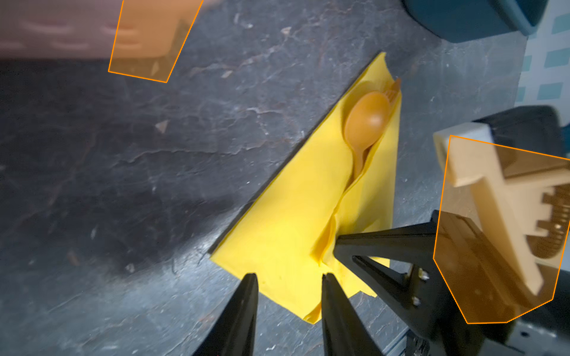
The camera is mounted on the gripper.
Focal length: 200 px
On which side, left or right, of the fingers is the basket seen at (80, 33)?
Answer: Looks like left.
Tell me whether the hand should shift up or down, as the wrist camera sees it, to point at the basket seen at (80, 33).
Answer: Move up in the image.
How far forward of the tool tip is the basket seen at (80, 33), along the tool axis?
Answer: 29 mm from the fingertips.
